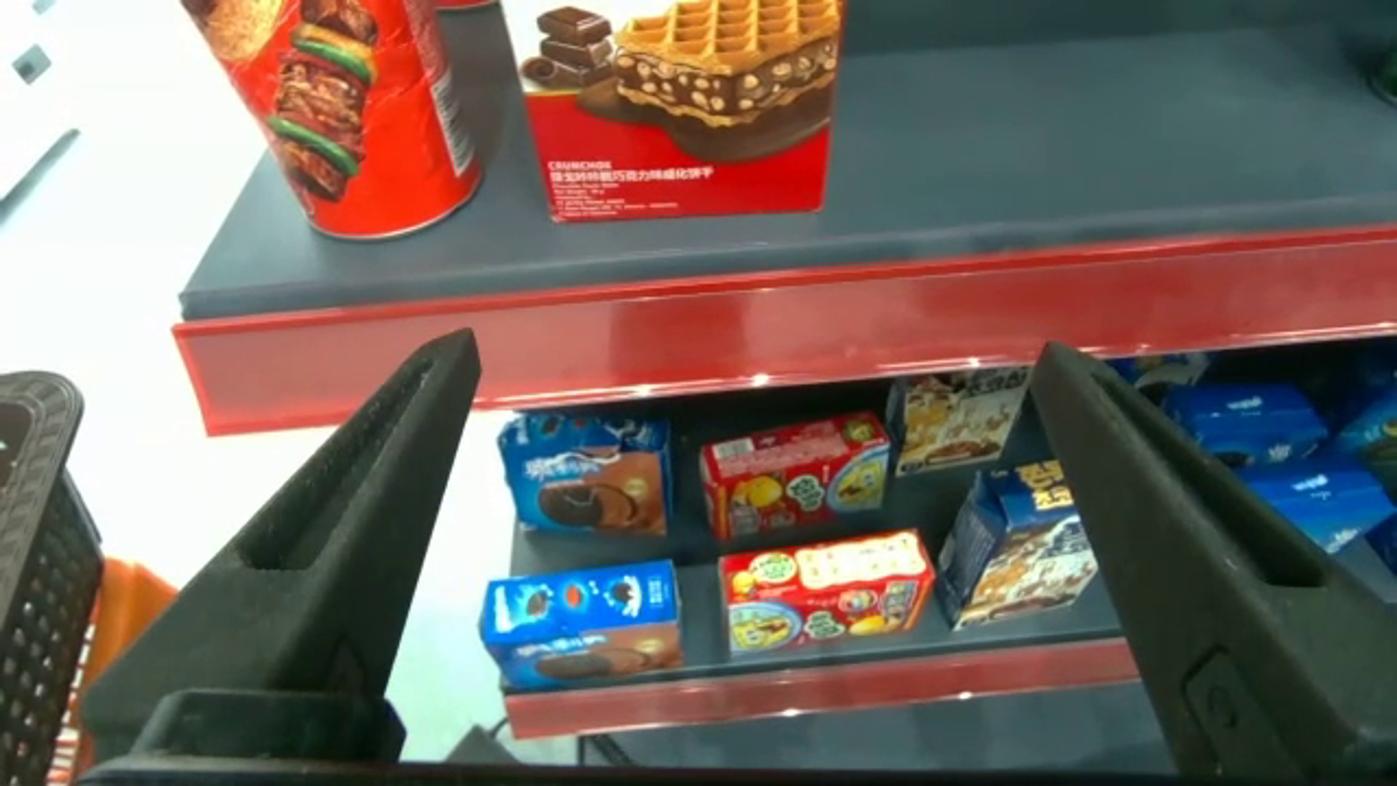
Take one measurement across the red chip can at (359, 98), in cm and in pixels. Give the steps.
Physical size ≈ 6.1 cm
Edge pixels: (262, 126), (451, 73)
Apparent size = √((451 − 262)² + (126 − 73)²) = 196 px
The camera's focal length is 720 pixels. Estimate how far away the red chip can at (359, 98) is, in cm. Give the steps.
Depth = focal length × physical size ÷ apparent size = 720 × 6.1 ÷ 196 = 22.4 cm
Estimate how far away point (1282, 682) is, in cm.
7.1
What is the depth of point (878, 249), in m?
0.24
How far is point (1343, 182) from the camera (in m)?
0.25
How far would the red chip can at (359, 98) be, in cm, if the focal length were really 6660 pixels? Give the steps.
Depth = focal length × physical size ÷ apparent size = 6660 × 6.1 ÷ 196 = 207.3 cm
